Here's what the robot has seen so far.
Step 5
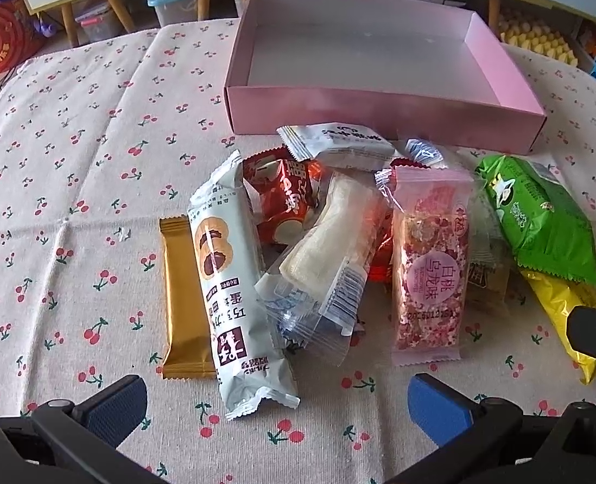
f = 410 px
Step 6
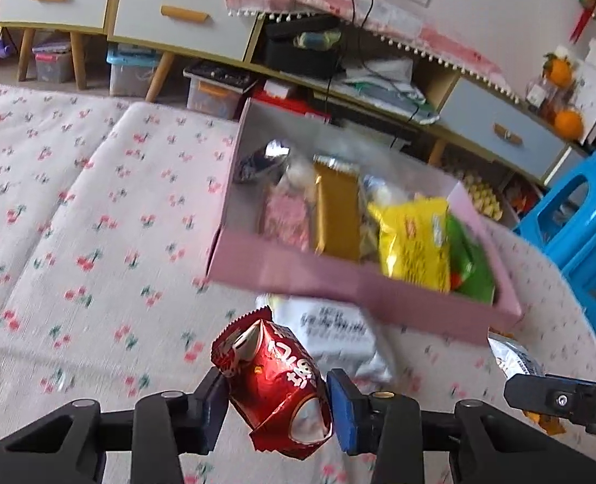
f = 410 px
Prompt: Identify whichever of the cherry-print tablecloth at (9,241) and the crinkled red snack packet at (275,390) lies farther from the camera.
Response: The cherry-print tablecloth

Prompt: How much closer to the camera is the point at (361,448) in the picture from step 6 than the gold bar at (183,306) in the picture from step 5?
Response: 11.8 cm

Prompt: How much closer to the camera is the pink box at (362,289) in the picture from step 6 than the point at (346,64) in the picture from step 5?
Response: 10.1 cm

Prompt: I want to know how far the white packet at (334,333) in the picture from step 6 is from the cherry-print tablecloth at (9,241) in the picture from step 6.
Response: Roughly 21.9 cm

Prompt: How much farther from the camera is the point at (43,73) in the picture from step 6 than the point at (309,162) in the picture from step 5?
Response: 72.2 cm

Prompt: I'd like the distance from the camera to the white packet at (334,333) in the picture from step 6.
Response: Roughly 23.1 cm

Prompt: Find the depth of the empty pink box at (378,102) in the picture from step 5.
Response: Roughly 27.2 cm

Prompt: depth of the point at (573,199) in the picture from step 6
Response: Roughly 118.9 cm

